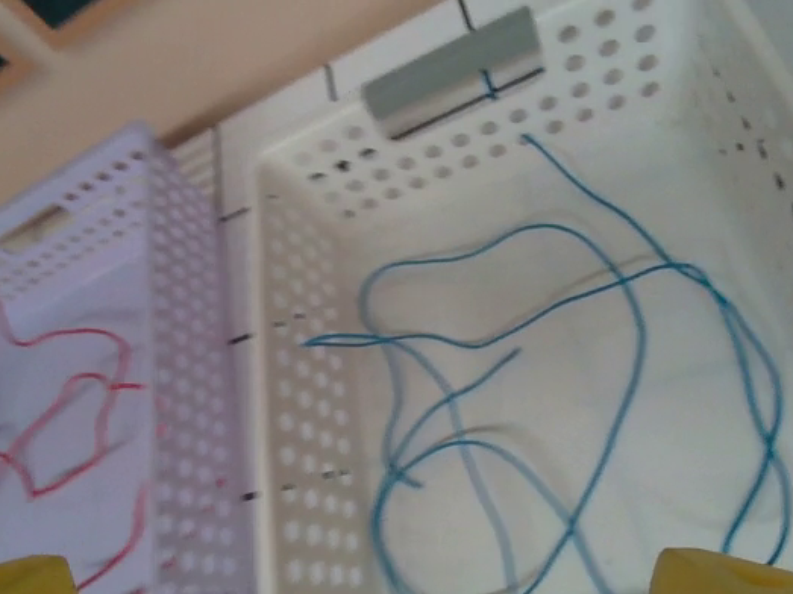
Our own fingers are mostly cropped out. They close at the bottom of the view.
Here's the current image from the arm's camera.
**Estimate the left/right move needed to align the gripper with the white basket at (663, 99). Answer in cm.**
That's 14.6 centimeters right.

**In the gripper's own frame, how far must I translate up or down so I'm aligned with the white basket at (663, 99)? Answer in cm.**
You'd move 5.9 centimeters up.

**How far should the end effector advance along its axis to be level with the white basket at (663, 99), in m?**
0.240 meters more.

